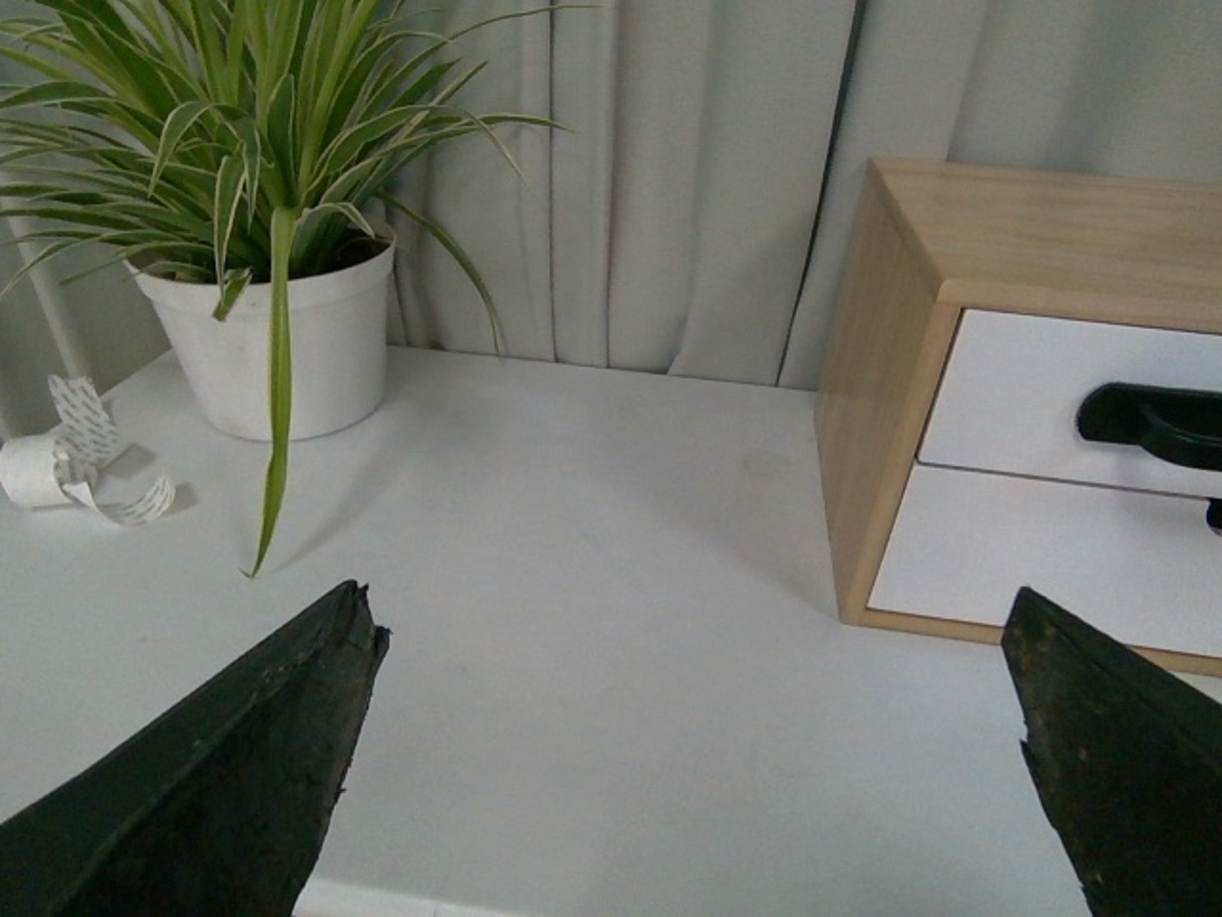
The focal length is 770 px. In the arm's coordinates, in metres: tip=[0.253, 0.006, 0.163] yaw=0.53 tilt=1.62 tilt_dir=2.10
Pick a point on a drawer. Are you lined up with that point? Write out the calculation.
Drawer: at (1022, 392)
Spot straight below the gripper: below the image
Gap right in the image ~ 0.183 m
Gap up in the image ~ 0.243 m
Image right, in the arm's axes = (cos(yaw), sin(yaw)) = (cos(0.53), sin(0.53)) = (0.863, 0.506)
Image up, in the arm's axes = (-sin(yaw), cos(yaw)) = (-0.506, 0.863)
Move = gap right * image right + gap up * image up = 0.183 * (0.863, 0.506) + 0.243 * (-0.506, 0.863) = (0.035, 0.302) m
Target = tip + move = (0.253, 0.006) + (0.035, 0.302) = (0.288, 0.308) m
Distance to move = sqrt(0.035**2 + 0.302**2) = 0.304 m
Lined up (within 0.02 m)? 0.304 >= 0.02, so no
